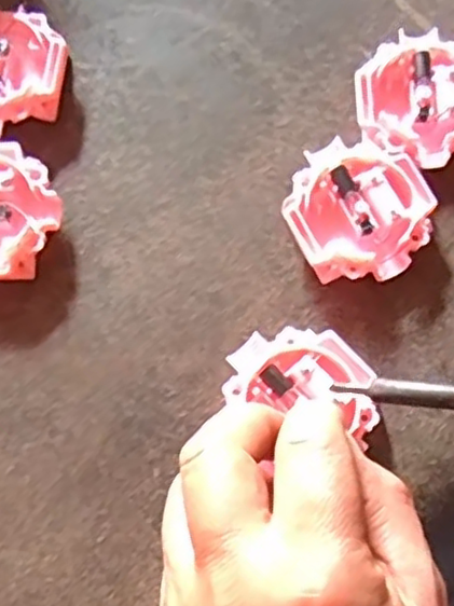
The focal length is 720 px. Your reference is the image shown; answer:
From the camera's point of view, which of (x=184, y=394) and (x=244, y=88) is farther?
(x=244, y=88)

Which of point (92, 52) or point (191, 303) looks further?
point (92, 52)

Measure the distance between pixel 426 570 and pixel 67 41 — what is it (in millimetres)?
248

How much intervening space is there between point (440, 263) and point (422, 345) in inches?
1.30

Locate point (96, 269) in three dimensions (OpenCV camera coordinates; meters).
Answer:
(-0.050, -0.013, 0.280)

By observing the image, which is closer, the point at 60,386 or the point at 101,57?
the point at 60,386

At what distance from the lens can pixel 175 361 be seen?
26.8 cm

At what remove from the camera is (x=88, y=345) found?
0.890 ft

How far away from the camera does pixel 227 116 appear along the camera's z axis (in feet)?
0.977

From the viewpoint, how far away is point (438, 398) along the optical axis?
0.730 feet

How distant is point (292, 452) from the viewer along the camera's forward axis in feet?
0.648

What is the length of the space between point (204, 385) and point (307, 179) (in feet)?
0.283

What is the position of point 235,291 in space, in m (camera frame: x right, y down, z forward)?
(0.003, -0.004, 0.275)

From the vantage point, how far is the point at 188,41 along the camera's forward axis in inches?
12.17

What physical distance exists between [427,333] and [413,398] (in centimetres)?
4.7

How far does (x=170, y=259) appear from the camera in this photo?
0.281 meters

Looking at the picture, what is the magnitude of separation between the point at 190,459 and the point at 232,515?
22mm

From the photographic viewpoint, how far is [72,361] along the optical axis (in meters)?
0.270

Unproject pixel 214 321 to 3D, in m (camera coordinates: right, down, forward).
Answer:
(-0.005, 0.007, 0.272)

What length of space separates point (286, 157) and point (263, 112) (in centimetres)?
2.2

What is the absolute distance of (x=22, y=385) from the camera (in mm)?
268
